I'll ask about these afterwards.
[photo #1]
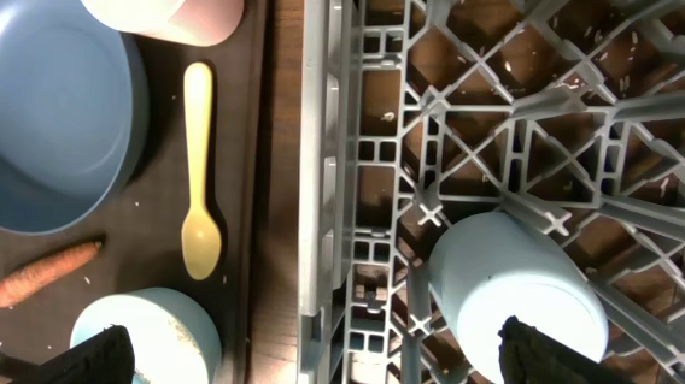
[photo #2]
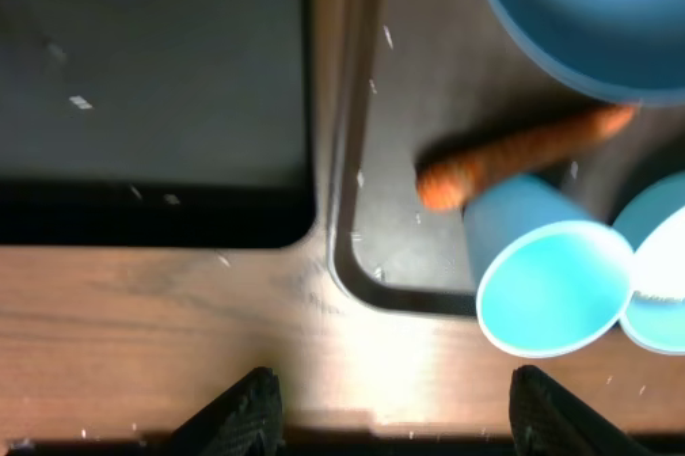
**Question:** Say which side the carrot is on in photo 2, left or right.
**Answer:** Right

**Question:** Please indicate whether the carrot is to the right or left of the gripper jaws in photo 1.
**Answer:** Left

